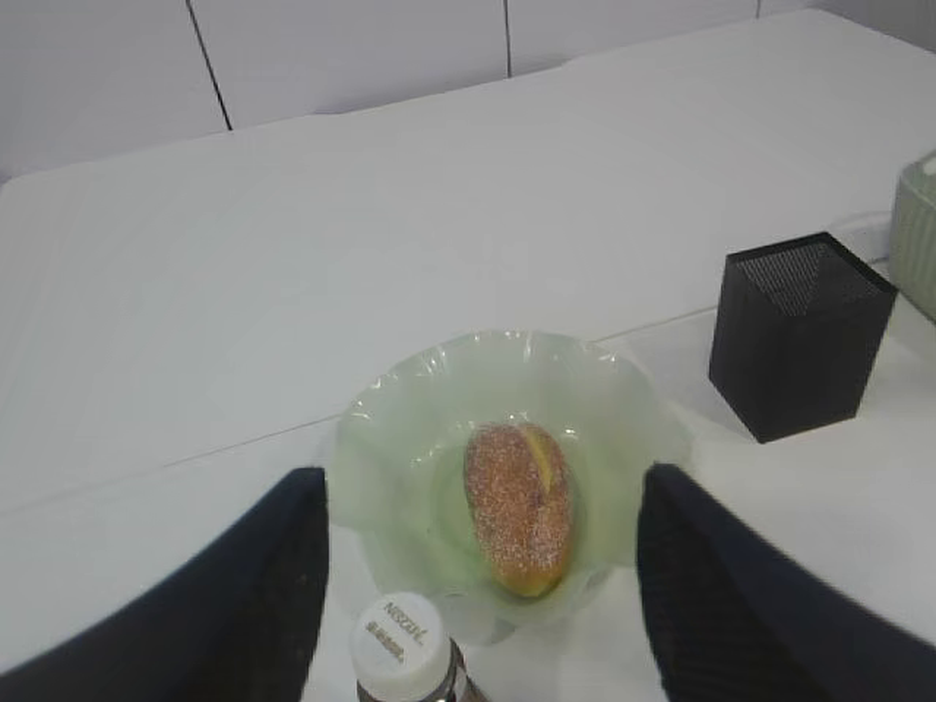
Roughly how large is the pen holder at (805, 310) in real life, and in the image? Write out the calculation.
Physical size ≈ 13.1 cm
Opposite edges: (786, 434), (817, 235)
Apparent size = sqrt((817 - 786)^2 + (434 - 235)^2) = 201 px
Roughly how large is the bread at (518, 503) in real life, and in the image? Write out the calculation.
Physical size ≈ 9.5 cm
Opposite edges: (512, 425), (527, 596)
Apparent size = sqrt((527 - 512)^2 + (596 - 425)^2) = 172 px
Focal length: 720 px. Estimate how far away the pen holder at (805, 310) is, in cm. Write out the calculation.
Distance from the camera = focal length * physical size / apparent size = 720 * 13.1 / 201 = 46.9 cm
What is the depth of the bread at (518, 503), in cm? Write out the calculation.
Distance from the camera = focal length * physical size / apparent size = 720 * 9.5 / 172 = 39.8 cm
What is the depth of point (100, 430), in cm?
56.9
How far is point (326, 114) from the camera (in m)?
1.009
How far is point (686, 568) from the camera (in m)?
0.096
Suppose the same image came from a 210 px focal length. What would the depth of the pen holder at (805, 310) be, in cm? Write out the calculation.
Distance from the camera = focal length * physical size / apparent size = 210 * 13.1 / 201 = 13.7 cm
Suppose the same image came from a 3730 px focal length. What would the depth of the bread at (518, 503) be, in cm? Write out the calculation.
Distance from the camera = focal length * physical size / apparent size = 3730 * 9.5 / 172 = 206.0 cm
